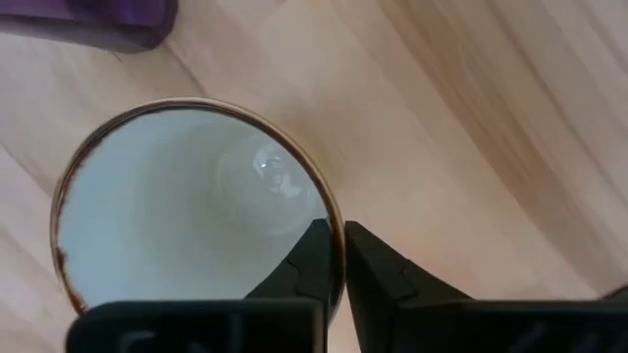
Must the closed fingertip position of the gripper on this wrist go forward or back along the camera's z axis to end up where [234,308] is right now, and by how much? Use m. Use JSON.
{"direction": "back", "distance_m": 0.074}

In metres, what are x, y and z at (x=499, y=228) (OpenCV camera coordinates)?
(0.125, 0.033, 0.209)

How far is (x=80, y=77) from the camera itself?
0.695 ft

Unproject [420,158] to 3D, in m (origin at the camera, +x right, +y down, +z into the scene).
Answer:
(0.070, -0.014, 0.205)

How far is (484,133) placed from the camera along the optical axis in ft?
0.65

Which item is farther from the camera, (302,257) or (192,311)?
(302,257)

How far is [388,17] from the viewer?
191mm

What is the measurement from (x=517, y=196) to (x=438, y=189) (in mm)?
52

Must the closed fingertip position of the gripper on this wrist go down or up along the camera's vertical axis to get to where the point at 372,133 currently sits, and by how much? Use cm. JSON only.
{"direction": "up", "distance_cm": 4.8}

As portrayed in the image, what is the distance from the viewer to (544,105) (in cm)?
19.3

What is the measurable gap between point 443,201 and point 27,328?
334 mm

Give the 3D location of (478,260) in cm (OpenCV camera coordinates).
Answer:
(11.3, 5.5, 21.4)

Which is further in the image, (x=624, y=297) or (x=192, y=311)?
(x=624, y=297)

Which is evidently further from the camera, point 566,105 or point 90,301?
point 566,105

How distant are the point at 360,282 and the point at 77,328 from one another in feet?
0.21

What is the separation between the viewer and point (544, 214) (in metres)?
0.20

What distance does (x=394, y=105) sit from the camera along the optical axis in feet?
0.66

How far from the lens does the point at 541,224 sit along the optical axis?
206 mm

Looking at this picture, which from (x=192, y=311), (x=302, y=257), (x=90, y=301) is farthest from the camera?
(x=90, y=301)

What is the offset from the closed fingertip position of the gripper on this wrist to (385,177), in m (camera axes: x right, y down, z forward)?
(0.038, -0.020, 0.100)

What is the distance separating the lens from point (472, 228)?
0.691ft

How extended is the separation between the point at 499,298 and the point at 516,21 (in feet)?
0.59

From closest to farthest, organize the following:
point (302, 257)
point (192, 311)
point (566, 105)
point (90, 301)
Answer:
point (192, 311) < point (302, 257) < point (90, 301) < point (566, 105)

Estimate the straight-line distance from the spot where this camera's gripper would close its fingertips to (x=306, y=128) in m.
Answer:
0.11

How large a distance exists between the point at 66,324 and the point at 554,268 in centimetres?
36.4

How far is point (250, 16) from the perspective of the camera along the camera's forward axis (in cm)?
19.7

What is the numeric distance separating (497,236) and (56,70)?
318 millimetres
